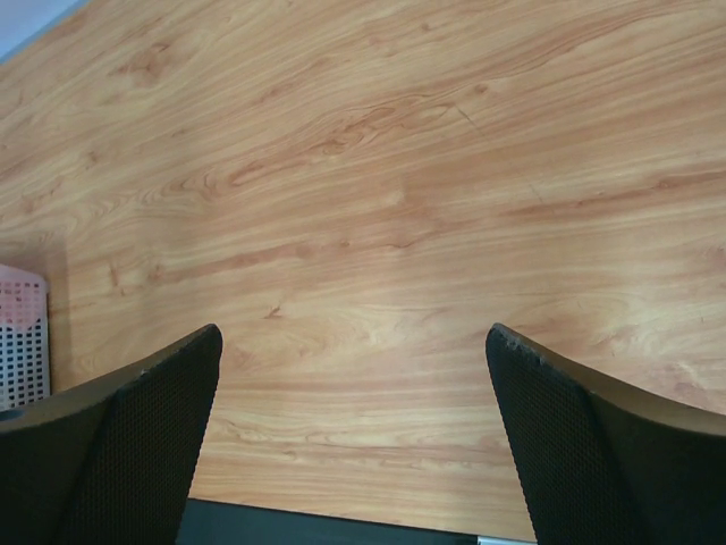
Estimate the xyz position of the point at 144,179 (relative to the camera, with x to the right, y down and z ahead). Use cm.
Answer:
(-28.1, -11.9, 57.5)

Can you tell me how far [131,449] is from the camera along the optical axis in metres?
0.09

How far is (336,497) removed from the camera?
0.42 metres

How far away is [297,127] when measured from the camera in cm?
45.8

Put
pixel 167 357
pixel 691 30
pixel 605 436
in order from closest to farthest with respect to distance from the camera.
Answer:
pixel 605 436 < pixel 167 357 < pixel 691 30

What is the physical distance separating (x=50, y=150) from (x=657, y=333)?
2.725ft

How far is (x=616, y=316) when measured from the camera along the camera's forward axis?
31.7 centimetres

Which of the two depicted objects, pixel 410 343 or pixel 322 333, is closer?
pixel 410 343

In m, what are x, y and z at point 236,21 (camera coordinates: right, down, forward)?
(-0.141, -0.289, 0.503)

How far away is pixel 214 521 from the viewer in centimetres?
49.5

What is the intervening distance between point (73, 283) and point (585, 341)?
67.7cm

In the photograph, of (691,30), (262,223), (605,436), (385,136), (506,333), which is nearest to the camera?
(605,436)

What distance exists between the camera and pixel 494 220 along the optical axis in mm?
361

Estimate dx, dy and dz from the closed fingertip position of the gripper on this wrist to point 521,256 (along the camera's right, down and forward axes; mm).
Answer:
(131, -32, 201)

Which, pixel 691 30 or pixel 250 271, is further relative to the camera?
pixel 250 271

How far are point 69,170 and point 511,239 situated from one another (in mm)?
652

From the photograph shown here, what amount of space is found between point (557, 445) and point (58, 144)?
0.81 meters

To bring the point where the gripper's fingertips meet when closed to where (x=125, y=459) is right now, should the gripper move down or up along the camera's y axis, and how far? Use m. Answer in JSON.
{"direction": "down", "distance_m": 0.017}

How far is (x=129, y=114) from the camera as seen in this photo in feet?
1.95

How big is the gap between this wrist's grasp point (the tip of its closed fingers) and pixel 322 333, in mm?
293

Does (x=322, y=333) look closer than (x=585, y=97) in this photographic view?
No

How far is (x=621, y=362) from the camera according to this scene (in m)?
0.32

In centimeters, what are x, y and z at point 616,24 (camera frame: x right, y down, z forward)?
(19.2, -18.2, 32.1)

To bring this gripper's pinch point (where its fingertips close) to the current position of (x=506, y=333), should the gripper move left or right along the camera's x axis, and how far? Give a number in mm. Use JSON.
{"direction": "right", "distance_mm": 46}

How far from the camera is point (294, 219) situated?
1.498 feet

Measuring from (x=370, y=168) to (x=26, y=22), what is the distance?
69.5 cm

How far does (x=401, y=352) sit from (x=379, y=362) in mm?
24
